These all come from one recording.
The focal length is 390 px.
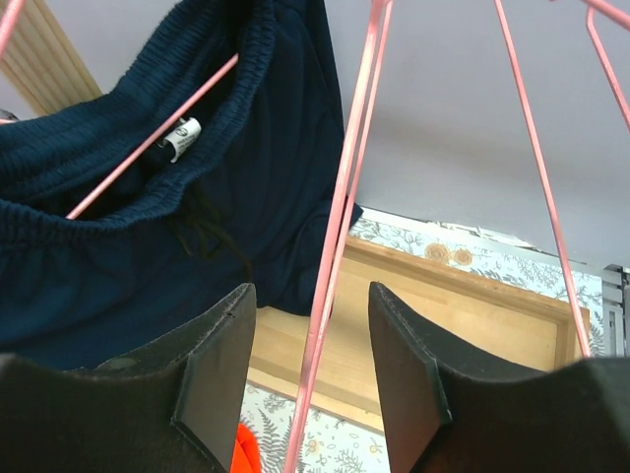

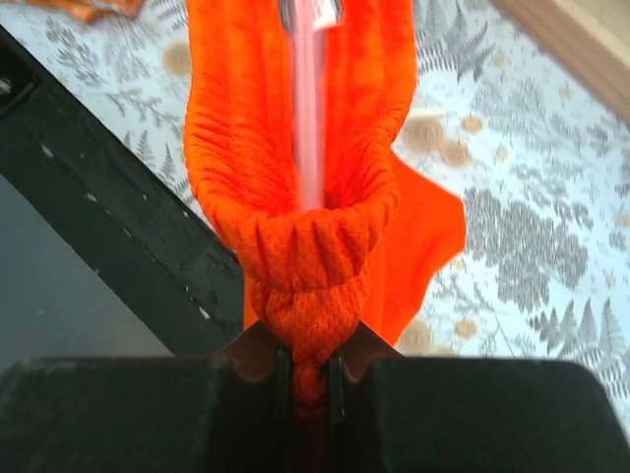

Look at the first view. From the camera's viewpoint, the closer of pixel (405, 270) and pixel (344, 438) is pixel (344, 438).
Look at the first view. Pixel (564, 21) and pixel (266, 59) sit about 0.272 m from each other.
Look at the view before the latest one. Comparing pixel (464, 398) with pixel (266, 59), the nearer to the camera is pixel (464, 398).
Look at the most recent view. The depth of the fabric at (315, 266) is 0.082 m.
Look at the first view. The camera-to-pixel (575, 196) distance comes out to 0.523 m.
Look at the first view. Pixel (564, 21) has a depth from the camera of 0.338 m.
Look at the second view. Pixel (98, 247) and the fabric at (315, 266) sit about 0.419 m from each other.
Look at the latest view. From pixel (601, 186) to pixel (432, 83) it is 0.213 m.
